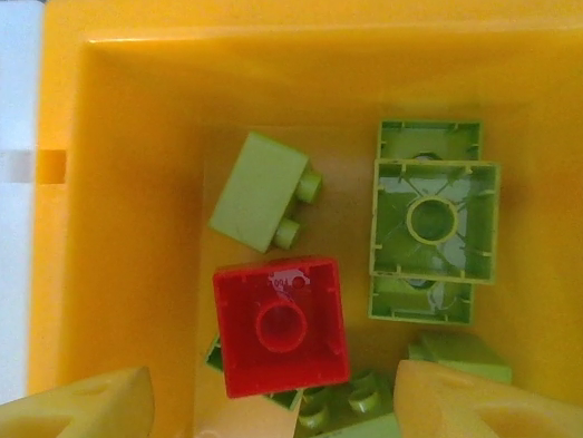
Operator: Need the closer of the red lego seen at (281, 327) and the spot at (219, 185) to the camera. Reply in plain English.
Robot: The red lego seen at (281, 327) sits closer.
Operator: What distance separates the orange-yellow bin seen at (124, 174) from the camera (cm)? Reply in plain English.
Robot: That's 10.2 centimeters.
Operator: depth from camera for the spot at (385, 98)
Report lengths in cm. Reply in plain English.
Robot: Looks like 11.5 centimeters.
